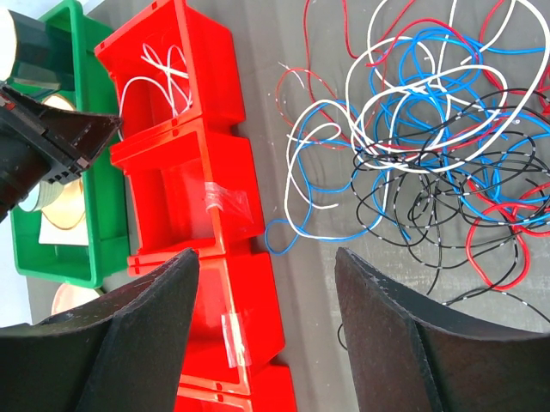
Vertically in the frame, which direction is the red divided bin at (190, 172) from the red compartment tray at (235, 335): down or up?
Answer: Up.
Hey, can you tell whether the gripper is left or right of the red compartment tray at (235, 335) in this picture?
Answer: Right.
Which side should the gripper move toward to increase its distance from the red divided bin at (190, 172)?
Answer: Right.
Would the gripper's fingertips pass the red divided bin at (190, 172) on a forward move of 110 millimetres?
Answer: No.
